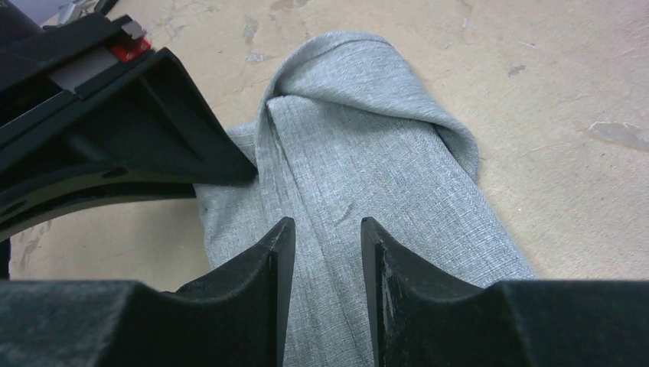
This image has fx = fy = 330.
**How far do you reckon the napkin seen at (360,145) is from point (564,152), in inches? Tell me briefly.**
Roughly 4.1 in.

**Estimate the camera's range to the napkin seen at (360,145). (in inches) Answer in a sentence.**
That's 7.7 in.

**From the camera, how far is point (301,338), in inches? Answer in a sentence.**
Point (301,338) sits about 6.2 in away.

